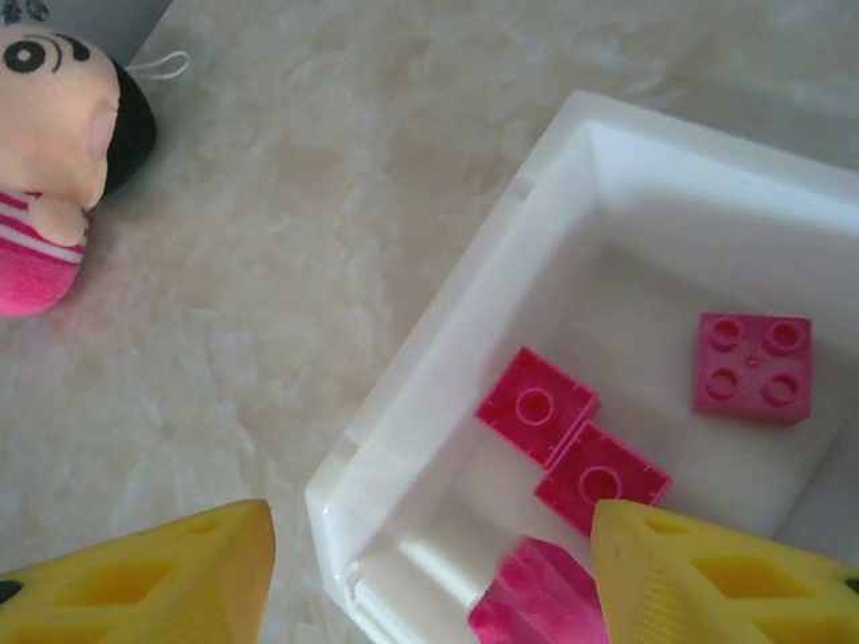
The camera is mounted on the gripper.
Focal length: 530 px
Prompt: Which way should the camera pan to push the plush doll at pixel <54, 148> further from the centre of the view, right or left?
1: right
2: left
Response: 1

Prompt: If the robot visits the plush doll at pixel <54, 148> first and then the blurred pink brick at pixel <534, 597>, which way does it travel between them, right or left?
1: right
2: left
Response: 1

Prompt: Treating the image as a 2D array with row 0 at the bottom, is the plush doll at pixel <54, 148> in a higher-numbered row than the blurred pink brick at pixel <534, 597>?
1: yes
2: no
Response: 1

